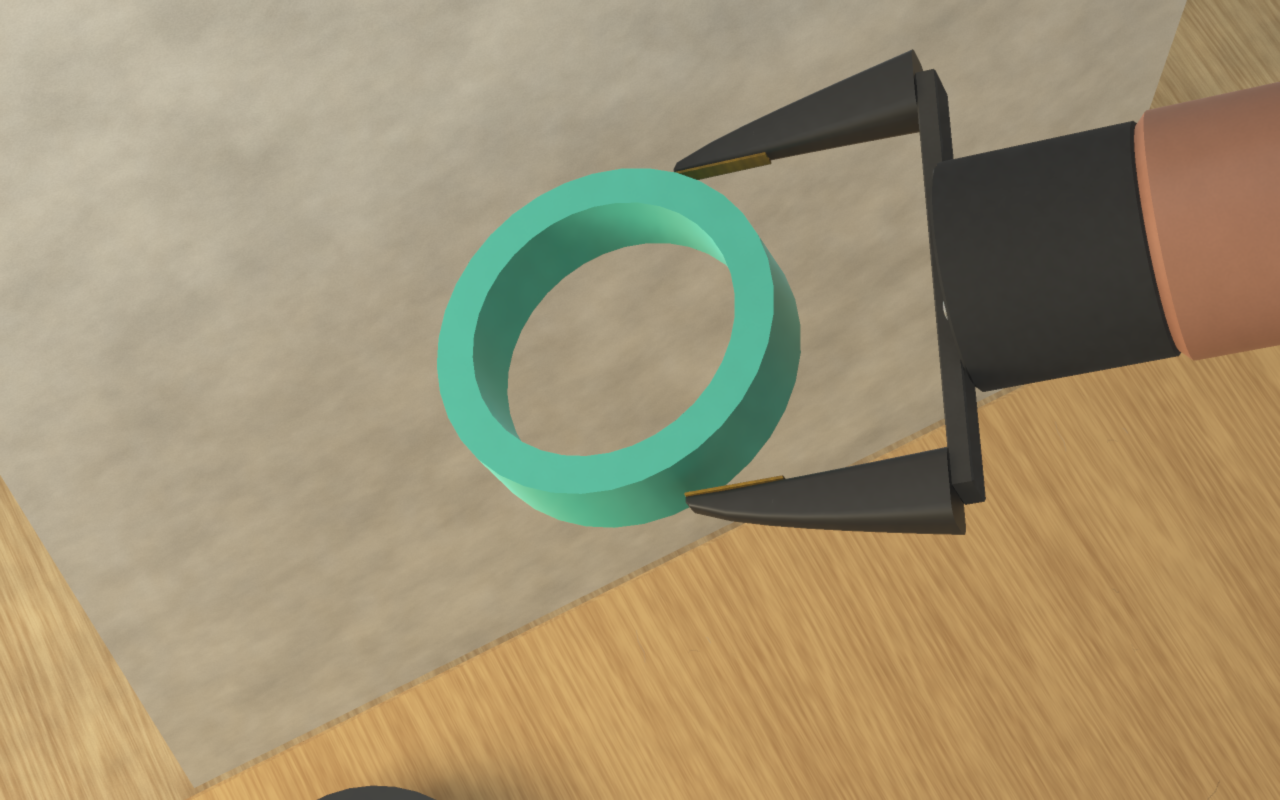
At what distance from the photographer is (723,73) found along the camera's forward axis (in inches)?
46.02

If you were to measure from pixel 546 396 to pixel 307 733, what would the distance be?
39.0cm

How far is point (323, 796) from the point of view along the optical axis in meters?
0.937

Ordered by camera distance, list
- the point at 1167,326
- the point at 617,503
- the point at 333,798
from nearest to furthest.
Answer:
1. the point at 1167,326
2. the point at 617,503
3. the point at 333,798

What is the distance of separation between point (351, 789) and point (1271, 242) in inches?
18.34

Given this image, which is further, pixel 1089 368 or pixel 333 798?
pixel 333 798

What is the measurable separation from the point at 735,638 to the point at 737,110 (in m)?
0.321

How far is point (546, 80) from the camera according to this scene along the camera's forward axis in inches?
43.15

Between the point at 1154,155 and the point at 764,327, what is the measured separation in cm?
11.1

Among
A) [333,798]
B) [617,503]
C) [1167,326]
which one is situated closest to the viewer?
[1167,326]

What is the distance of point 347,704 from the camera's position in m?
1.648

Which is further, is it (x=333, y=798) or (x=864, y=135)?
(x=333, y=798)

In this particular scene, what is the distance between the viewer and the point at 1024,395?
1030 mm

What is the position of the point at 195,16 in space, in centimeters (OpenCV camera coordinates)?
(-16.6, -14.3, 93.3)

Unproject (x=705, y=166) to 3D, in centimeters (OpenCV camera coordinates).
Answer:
(1.8, -6.5, 69.4)

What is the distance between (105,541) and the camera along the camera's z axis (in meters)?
1.269

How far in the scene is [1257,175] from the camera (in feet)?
1.965

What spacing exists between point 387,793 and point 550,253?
310 mm

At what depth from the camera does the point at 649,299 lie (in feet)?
4.402

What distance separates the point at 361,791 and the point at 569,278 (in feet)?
1.315

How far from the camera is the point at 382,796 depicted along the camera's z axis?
93.7cm

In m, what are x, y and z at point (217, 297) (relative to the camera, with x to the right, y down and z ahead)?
(-0.189, -0.046, 1.116)
